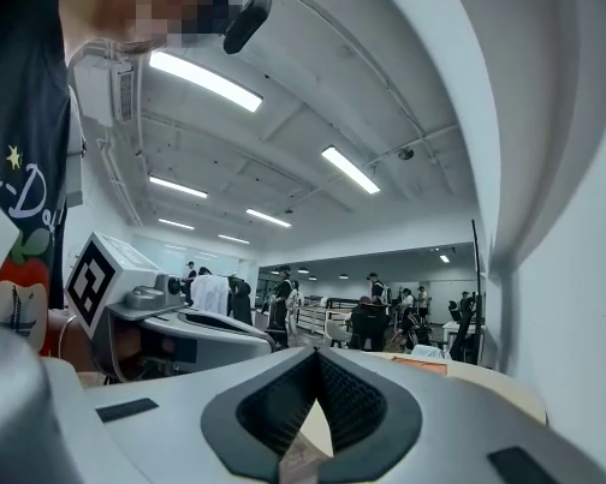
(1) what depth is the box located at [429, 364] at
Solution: 1.9 ft
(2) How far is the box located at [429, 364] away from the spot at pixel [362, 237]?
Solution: 13.1 ft
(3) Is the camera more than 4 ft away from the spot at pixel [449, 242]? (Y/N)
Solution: Y
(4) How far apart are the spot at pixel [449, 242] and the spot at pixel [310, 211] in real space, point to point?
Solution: 12.6 ft
